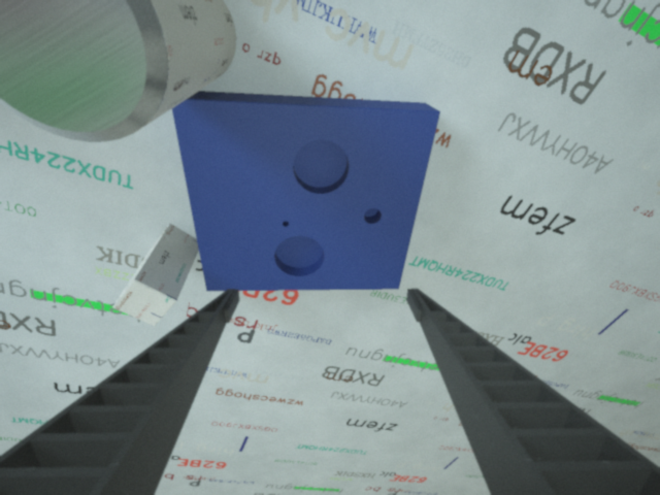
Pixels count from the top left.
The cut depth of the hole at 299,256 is 0.5 inches.
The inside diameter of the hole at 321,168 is 1.4 inches.
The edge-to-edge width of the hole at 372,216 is 0.5 inches.
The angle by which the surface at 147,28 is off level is 45°.
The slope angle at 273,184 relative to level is 0°.
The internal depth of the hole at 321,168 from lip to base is 0.4 inches.
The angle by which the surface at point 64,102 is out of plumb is 90°.
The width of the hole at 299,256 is 1.5 inches.
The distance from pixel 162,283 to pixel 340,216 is 5.0 inches.
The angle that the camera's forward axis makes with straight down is 34°.
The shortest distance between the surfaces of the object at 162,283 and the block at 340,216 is 0.2 inches.
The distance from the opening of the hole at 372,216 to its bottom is 0.4 inches.
